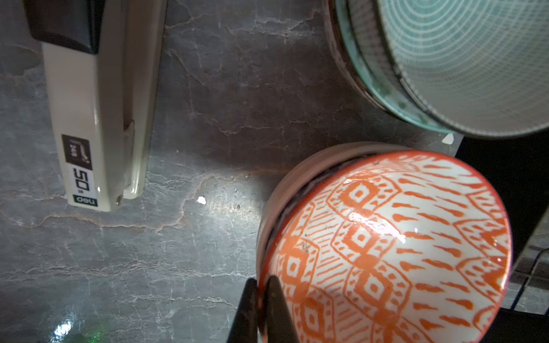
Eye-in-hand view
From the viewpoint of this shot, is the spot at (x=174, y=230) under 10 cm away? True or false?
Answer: false
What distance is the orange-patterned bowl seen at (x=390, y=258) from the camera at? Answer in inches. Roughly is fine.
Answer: ~6 in
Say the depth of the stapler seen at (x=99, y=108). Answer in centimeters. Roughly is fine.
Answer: ~10 cm
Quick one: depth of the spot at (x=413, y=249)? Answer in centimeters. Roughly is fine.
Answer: ~14 cm
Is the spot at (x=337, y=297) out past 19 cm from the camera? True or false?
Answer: false
